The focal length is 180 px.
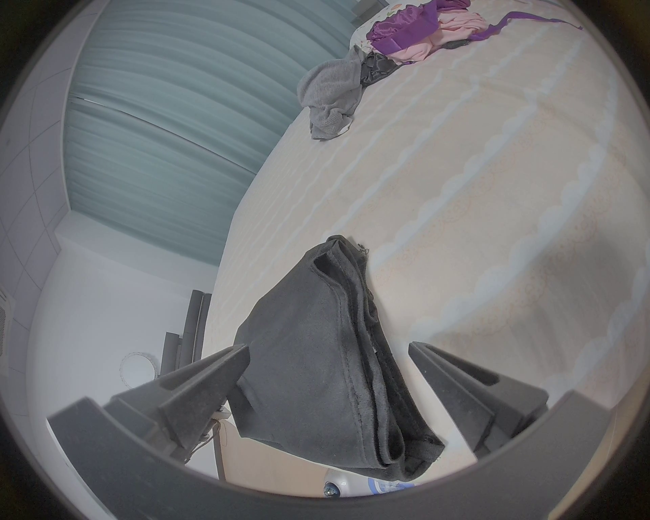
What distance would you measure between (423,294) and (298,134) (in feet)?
2.453

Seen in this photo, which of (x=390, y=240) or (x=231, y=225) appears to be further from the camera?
(x=231, y=225)

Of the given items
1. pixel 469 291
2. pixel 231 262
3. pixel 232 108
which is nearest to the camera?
pixel 469 291

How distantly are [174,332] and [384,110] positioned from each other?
2.680m

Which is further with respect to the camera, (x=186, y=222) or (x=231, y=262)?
(x=186, y=222)

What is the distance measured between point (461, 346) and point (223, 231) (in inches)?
91.87

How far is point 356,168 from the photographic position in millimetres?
226

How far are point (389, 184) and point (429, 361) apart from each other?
0.546 ft

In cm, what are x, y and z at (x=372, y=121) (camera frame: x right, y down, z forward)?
(7.8, -22.5, 23.4)

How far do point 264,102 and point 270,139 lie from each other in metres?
0.318

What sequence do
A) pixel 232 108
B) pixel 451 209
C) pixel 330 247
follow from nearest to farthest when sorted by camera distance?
pixel 451 209
pixel 330 247
pixel 232 108

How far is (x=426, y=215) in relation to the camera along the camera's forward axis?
0.131m

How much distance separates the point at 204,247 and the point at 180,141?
1.396 m

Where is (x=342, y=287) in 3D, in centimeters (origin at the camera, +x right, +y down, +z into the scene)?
(1.5, 2.4, 15.3)

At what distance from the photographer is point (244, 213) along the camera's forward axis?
2.841 feet

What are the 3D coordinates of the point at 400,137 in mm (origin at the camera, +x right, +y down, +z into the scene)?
(93, -150, 178)

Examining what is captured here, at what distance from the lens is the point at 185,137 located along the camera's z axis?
1.047 meters

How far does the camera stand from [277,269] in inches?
12.24

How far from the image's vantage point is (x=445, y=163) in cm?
12.7

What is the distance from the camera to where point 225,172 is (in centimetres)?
140.5

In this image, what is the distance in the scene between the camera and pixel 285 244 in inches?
12.55

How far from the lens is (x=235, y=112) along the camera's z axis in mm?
1023

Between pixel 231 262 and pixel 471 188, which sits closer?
pixel 471 188
